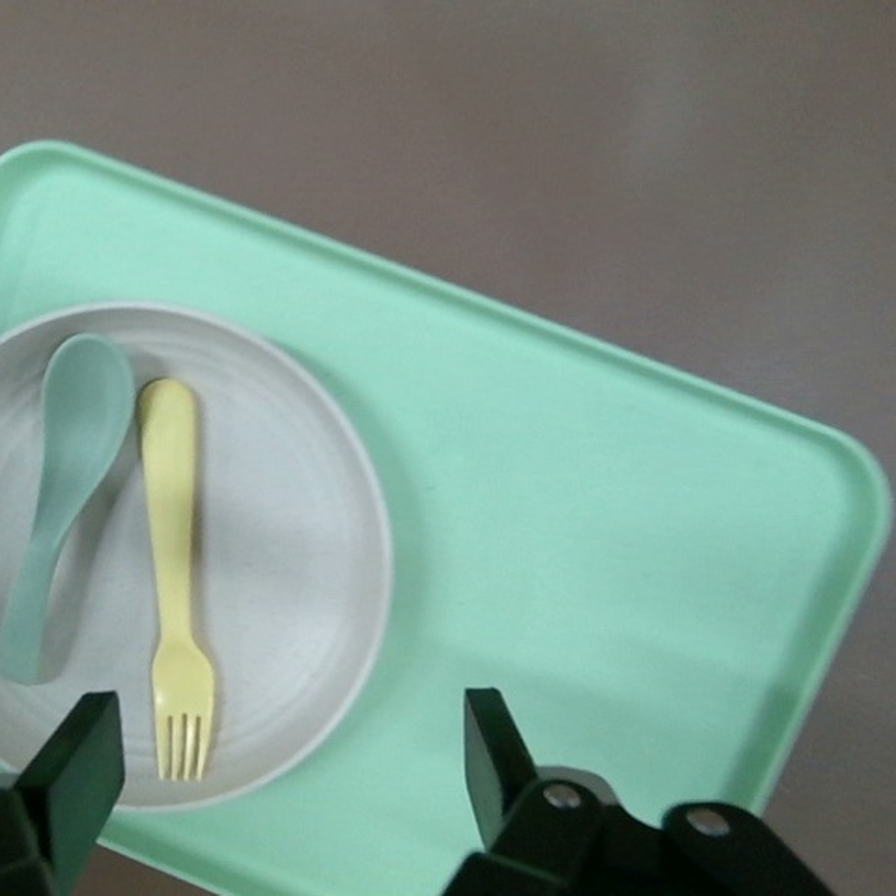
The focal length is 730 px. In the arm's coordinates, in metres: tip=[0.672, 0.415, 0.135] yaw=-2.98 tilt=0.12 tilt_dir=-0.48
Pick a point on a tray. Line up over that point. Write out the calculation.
Tray: pixel (637, 549)
Going straight down, the gripper lands at: (342, 585)
Error right in the picture ≈ 0.117 m
Error up in the picture ≈ 0.013 m
Picture right, in the arm's axes = (cos(yaw), sin(yaw)) = (cos(-2.98), sin(-2.98)) = (-0.987, -0.161)
Picture up, in the arm's axes = (-sin(yaw), cos(yaw)) = (0.161, -0.987)
Move = error right · picture right + error up · picture up = 0.117 · (-0.987, -0.161) + 0.013 · (0.161, -0.987) = (-0.113, -0.032) m
Target = tip + move = (0.672, 0.415) + (-0.113, -0.032) = (0.559, 0.383) m
Length of the move = √((-0.113)² + (-0.032)²) = 0.117 m
Lined up before moving (within 0.02 m)? 0.117 ≥ 0.02, so no
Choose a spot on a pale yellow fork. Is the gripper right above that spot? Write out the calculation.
Pale yellow fork: pixel (183, 680)
Going straight down, the gripper lands at: (342, 585)
Error right in the picture ≈ -0.065 m
Error up in the picture ≈ -0.038 m
Picture right, in the arm's axes = (cos(yaw), sin(yaw)) = (cos(-2.98), sin(-2.98)) = (-0.987, -0.161)
Picture up, in the arm's axes = (-sin(yaw), cos(yaw)) = (0.161, -0.987)
Move = error right · picture right + error up · picture up = -0.065 · (-0.987, -0.161) + (-0.038) · (0.161, -0.987) = (0.058, 0.048) m
Target = tip + move = (0.672, 0.415) + (0.058, 0.048) = (0.730, 0.463) m
Length of the move = √(0.058² + 0.048²) = 0.075 m
Lined up (within 0.02 m)? 0.075 ≥ 0.02, so no
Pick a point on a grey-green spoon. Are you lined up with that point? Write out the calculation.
Grey-green spoon: pixel (88, 392)
Going straight down, the gripper lands at: (342, 585)
Error right in the picture ≈ -0.094 m
Error up in the picture ≈ 0.078 m
Picture right, in the arm's axes = (cos(yaw), sin(yaw)) = (cos(-2.98), sin(-2.98)) = (-0.987, -0.161)
Picture up, in the arm's axes = (-sin(yaw), cos(yaw)) = (0.161, -0.987)
Move = error right · picture right + error up · picture up = -0.094 · (-0.987, -0.161) + 0.078 · (0.161, -0.987) = (0.105, -0.062) m
Target = tip + move = (0.672, 0.415) + (0.105, -0.062) = (0.777, 0.353) m
Length of the move = √(0.105² + (-0.062)²) = 0.122 m
Lined up (within 0.02 m)? 0.122 ≥ 0.02, so no
